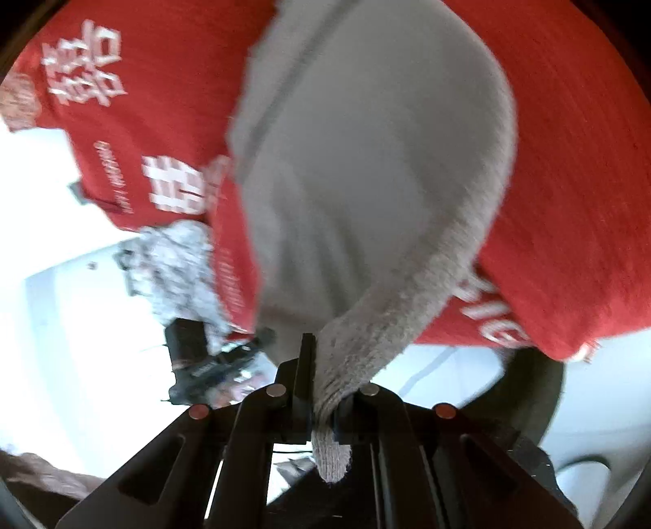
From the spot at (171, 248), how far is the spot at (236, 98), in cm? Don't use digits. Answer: Eighty-one centimetres
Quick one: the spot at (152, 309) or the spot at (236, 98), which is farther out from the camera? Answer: The spot at (152, 309)
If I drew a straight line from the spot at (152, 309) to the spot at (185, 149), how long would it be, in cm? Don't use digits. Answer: Eighty-one centimetres
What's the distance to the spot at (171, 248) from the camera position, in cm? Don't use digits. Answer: One hundred two centimetres
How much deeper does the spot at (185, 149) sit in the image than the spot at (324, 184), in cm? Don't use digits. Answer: Thirty-seven centimetres
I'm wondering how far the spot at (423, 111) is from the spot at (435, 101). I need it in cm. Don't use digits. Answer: One centimetre
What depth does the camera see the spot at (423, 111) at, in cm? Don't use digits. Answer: Twelve centimetres
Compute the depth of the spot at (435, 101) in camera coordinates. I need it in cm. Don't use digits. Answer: Eleven centimetres
